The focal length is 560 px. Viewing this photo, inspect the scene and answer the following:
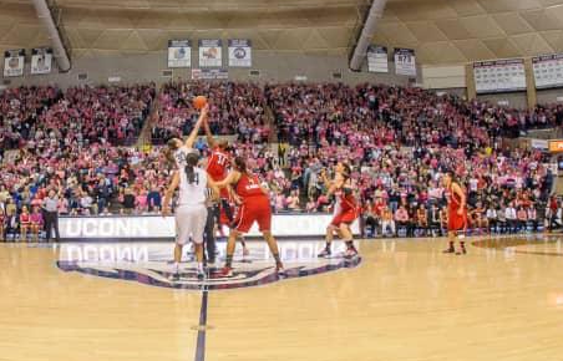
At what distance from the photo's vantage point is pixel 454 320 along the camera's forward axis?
505 centimetres

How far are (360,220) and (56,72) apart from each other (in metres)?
23.0

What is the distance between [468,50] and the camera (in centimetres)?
3677

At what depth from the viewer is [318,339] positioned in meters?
4.27

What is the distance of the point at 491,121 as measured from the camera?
35.2 metres

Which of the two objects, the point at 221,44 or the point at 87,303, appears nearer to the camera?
the point at 87,303

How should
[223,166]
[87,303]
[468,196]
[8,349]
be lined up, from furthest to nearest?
[468,196]
[223,166]
[87,303]
[8,349]

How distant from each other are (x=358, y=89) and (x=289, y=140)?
7.63 metres

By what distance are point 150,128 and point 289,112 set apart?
7812mm

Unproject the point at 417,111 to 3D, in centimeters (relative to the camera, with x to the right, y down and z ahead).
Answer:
(772, -402, 3365)

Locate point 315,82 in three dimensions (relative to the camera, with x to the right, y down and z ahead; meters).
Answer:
(2.03, -6.14, 35.49)

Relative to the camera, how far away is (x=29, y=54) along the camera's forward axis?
109 ft

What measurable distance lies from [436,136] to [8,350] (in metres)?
29.2

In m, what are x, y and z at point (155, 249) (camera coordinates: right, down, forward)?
(-3.12, 1.70, 13.51)

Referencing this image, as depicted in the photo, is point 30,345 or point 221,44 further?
point 221,44

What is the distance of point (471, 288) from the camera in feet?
23.3

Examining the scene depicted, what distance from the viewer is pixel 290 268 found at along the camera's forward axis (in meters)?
9.16

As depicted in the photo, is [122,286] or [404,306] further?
[122,286]

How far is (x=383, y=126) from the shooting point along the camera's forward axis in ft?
103

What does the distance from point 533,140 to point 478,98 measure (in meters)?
4.67

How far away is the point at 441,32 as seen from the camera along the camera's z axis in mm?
36004

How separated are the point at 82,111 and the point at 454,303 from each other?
92.5ft

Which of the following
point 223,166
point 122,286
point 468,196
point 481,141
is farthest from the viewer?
point 481,141
